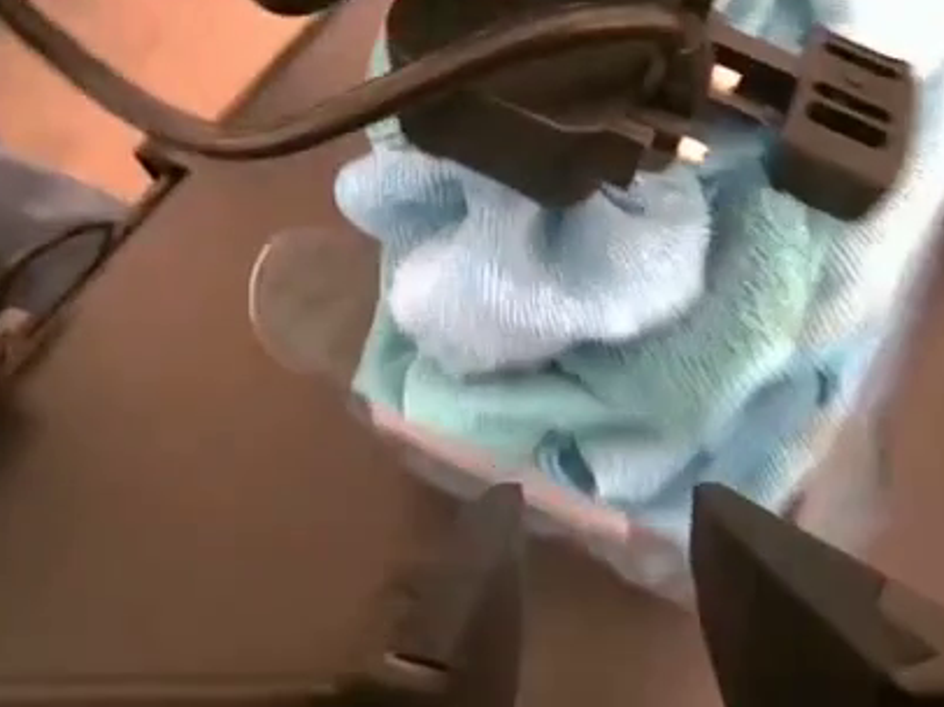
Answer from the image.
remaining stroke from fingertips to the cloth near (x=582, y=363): 8.2 cm.
